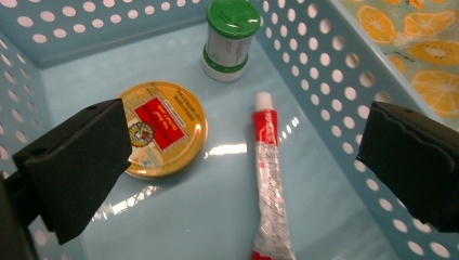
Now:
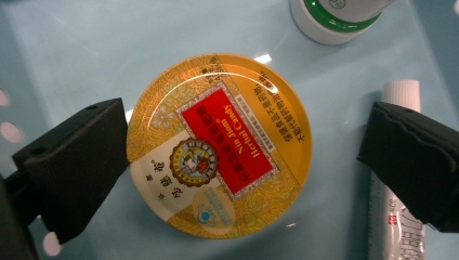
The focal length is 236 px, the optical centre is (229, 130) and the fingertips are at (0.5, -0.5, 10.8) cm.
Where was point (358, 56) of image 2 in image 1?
[243, 87]
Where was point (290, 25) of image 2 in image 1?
[202, 73]
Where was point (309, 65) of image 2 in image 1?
[214, 92]
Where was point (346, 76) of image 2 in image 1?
[237, 97]
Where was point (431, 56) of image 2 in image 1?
[285, 86]
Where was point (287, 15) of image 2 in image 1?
[200, 68]
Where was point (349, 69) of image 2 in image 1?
[239, 94]
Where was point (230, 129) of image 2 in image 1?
[161, 116]
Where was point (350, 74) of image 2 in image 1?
[239, 96]
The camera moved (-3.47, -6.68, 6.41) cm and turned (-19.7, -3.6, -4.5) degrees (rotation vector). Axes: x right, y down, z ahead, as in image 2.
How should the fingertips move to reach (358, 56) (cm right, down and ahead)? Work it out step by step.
In image 1: (243, 87)
Lens distortion: small
Without the rotation = (243, 87) rotated by (19.7, 3.6, 4.5) degrees = (268, -5)
Shift in x = 268 - 358 = -90 px
Pixels from centre = 268 - 229 = 39 px
Depth = (focal length · move right - pixels from centre · move ahead) / shift = (236 · (-3.47) - 39 · 6.41) / (-90) = (-818.92 - 249.99) / (-90) = -1068.91 / (-90) = 11.9 cm
Right of the camera = (x - centre x) · depth / focal length = (358 - 229) · 11.9 / 236 = 6.5 cm
Down from the camera = (y - centre y) · depth / focal length = (56 - 130) · 11.9 / 236 = -3.7 cm
Offset = (right, down, depth) - fingertips = (6.5, -3.7, 11.9) - (0.5, -0.5, 10.8) = (6.0, -3.2, 1.1) cm
If I closed now, would that point be between the fingertips? no
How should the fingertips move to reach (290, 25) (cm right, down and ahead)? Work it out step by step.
In image 1: (202, 73)
Lens distortion: small
Without the rotation = (202, 73) rotated by (19.7, 3.6, 4.5) degrees = (223, -26)
Shift in x = 223 - 290 = -67 px
Pixels from centre = 223 - 229 = -6 px
Depth = (focal length · move right - pixels from centre · move ahead) / shift = (236 · (-3.47) - (-6) · 6.41) / (-67) = (-818.92 - (-38.46)) / (-67) = -780.46 / (-67) = 11.6 cm
Right of the camera = (x - centre x) · depth / focal length = (290 - 229) · 11.6 / 236 = 3.0 cm
Down from the camera = (y - centre y) · depth / focal length = (25 - 130) · 11.6 / 236 = -5.2 cm
Offset = (right, down, depth) - fingertips = (3.0, -5.2, 11.6) - (0.5, -0.5, 10.8) = (2.5, -4.7, 0.8) cm
If I closed now, would that point be between the fingertips? no
